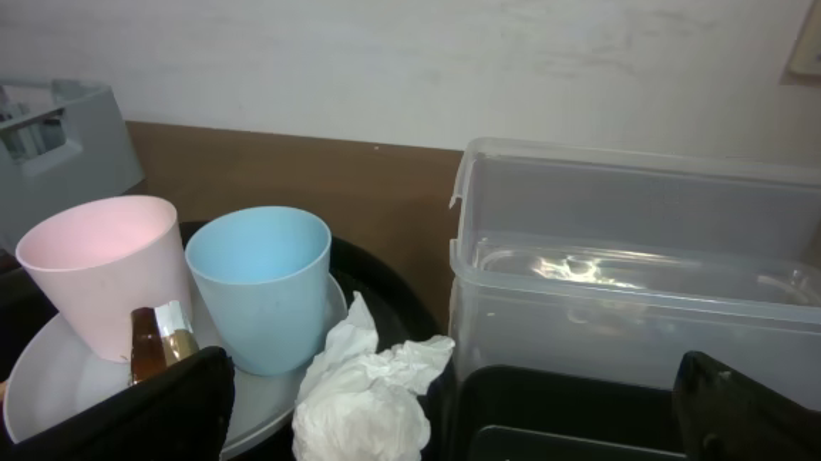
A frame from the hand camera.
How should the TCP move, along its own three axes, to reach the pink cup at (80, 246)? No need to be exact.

The fingertips will meet the pink cup at (80, 246) after a gripper-frame move of 0.23m left, 0.07m down and 0.17m forward.

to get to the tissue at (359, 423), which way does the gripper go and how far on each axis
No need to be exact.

Move the gripper 0.04m left, 0.12m down and 0.08m forward.

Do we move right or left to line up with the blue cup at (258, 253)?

Left, no doubt.

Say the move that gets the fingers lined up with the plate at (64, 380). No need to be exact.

Translate 0.23m left and 0.14m down.

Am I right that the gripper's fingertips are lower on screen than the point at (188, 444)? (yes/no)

No.

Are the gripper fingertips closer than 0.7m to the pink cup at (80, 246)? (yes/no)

yes

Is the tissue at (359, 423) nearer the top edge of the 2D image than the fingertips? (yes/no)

No.

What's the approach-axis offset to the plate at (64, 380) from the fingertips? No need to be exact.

About 0.13m along the axis.

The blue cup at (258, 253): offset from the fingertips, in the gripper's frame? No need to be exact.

The fingertips will meet the blue cup at (258, 253) after a gripper-frame move of 0.12m left, 0.08m down and 0.18m forward.

